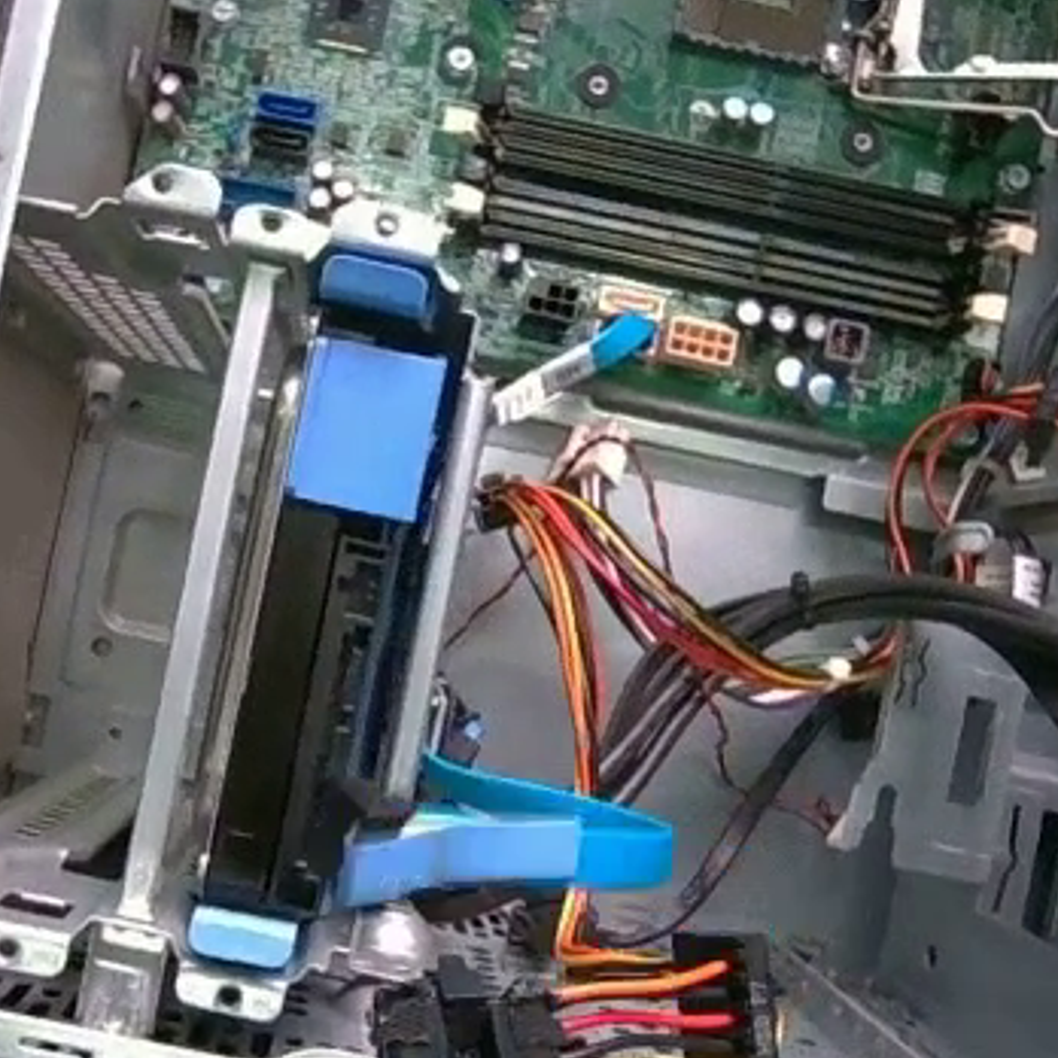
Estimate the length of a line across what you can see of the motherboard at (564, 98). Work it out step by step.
True span ~ 24.6 cm
Endpoints: (168, 46), (1036, 160)
Span in pixels = sqrt((1036 - 168)**2 + (160 - 46)**2) = 875 px
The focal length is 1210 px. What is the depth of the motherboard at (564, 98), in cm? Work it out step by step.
Distance from the camera = focal length * true span / span in pixels = 1210 * 24.6 / 875 = 34.0 cm
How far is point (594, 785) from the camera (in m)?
0.280
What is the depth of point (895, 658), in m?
0.297
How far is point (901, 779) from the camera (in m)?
0.296
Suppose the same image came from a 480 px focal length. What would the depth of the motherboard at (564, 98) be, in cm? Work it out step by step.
Distance from the camera = focal length * true span / span in pixels = 480 * 24.6 / 875 = 13.5 cm
